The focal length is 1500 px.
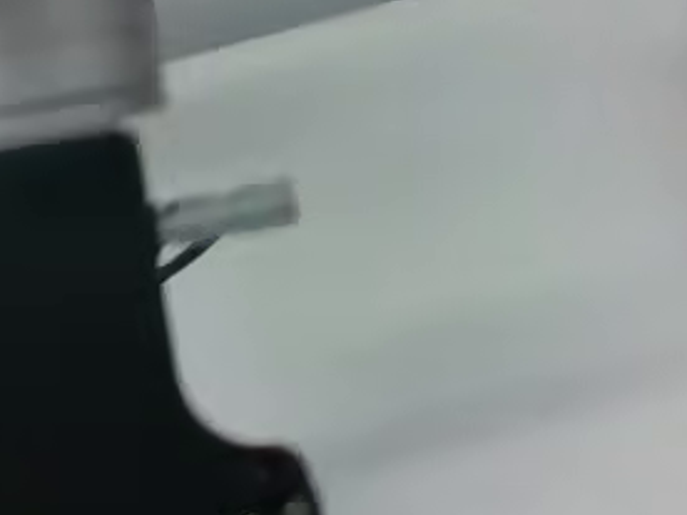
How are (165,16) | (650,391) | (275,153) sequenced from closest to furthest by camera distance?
(650,391)
(275,153)
(165,16)

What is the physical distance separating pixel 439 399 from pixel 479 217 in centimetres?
10.8

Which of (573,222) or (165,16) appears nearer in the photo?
(573,222)

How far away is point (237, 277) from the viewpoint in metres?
0.584

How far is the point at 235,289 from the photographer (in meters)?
0.578

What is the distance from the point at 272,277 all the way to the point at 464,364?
9.7cm

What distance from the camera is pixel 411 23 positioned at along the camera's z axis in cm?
74.8

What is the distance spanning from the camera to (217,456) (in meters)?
0.290

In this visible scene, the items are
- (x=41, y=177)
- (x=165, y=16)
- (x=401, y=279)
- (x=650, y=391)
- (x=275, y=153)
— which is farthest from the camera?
(x=165, y=16)

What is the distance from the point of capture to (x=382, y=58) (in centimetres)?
72.1

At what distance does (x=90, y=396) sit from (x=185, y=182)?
37.7 cm

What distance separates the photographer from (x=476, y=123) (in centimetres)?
65.2

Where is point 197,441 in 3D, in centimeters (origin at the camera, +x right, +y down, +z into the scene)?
(-2.8, 3.5, 28.9)

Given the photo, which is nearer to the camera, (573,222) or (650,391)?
(650,391)

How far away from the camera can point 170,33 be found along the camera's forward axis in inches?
31.60

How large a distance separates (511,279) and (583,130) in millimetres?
107

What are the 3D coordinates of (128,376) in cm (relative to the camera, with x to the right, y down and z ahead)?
(-4.0, 2.3, 28.2)

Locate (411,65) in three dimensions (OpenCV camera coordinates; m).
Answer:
(0.032, -0.090, 0.708)

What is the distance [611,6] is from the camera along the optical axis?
0.725m

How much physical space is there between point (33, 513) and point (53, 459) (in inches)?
0.46

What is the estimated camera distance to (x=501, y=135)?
640mm

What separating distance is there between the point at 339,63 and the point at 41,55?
0.467 m

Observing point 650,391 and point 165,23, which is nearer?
point 650,391
